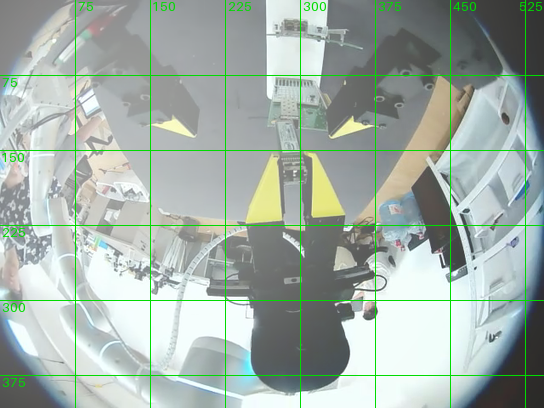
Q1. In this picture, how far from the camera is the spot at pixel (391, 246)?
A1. Seen from the camera, the spot at pixel (391, 246) lies at a depth of 7ft.

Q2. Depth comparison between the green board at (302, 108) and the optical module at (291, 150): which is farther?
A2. Between the green board at (302, 108) and the optical module at (291, 150), the one lying at greater depth is the green board.

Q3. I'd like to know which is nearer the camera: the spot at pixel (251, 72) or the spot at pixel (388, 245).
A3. Looking at the spot at pixel (251, 72) and the spot at pixel (388, 245), the camera sits closer to the spot at pixel (251, 72).

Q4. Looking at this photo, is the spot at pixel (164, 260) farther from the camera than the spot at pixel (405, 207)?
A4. yes

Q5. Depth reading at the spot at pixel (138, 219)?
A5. The range from the camera to the spot at pixel (138, 219) is 5ft.

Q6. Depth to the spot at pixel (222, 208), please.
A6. The spot at pixel (222, 208) sits 2ft from the camera.

